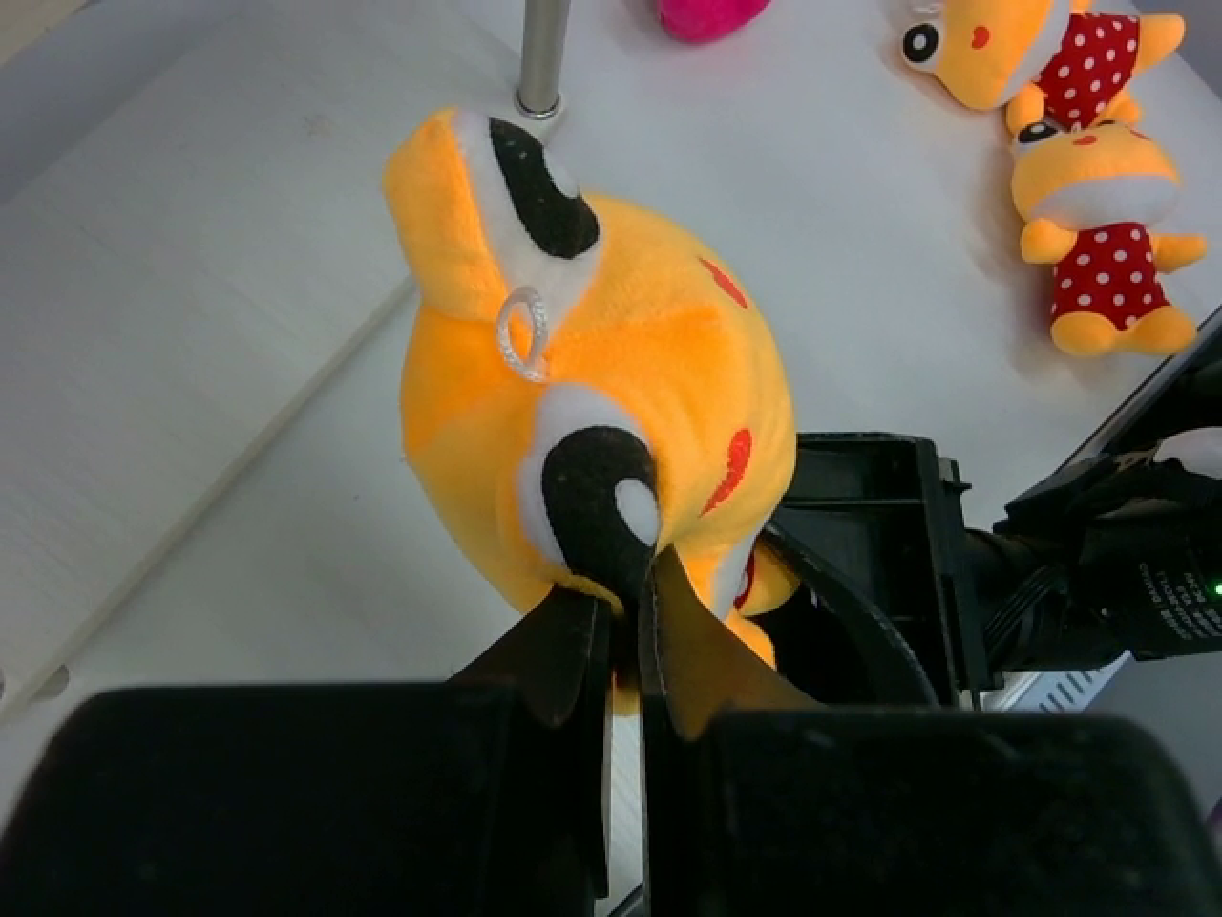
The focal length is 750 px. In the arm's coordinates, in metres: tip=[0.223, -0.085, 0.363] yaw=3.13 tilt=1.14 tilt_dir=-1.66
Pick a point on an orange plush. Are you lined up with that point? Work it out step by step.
Orange plush: pixel (600, 411)
Spot straight below the gripper: (625, 555)
Offset right in the image ≈ -0.009 m
Offset up in the image ≈ 0.017 m
Image right, in the arm's axes = (cos(yaw), sin(yaw)) = (cos(3.13), sin(3.13)) = (-1.000, 0.012)
Image up, in the arm's axes = (-sin(yaw), cos(yaw)) = (-0.012, -1.000)
Move = offset right * image right + offset up * image up = -0.009 * (-1.000, 0.012) + 0.017 * (-0.012, -1.000) = (0.009, -0.017) m
New position = tip + move = (0.223, -0.085) + (0.009, -0.017) = (0.232, -0.102) m
Length of the move = sqrt(0.009^2 + (-0.017)^2) = 0.019 m
Lined up (within 0.02 m)? 0.019 < 0.02, so yes
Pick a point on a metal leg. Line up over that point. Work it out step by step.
Metal leg: pixel (531, 106)
Spot straight below the gripper: (625, 555)
Offset right in the image ≈ -0.023 m
Offset up in the image ≈ 0.329 m
Image right, in the arm's axes = (cos(yaw), sin(yaw)) = (cos(3.13), sin(3.13)) = (-1.000, 0.012)
Image up, in the arm's axes = (-sin(yaw), cos(yaw)) = (-0.012, -1.000)
Move = offset right * image right + offset up * image up = -0.023 * (-1.000, 0.012) + 0.329 * (-0.012, -1.000) = (0.019, -0.329) m
New position = tip + move = (0.223, -0.085) + (0.019, -0.329) = (0.242, -0.414) m
Length of the move = sqrt(0.019^2 + (-0.329)^2) = 0.330 m
Lined up already (within 0.02 m)? 0.330 >= 0.02, so no
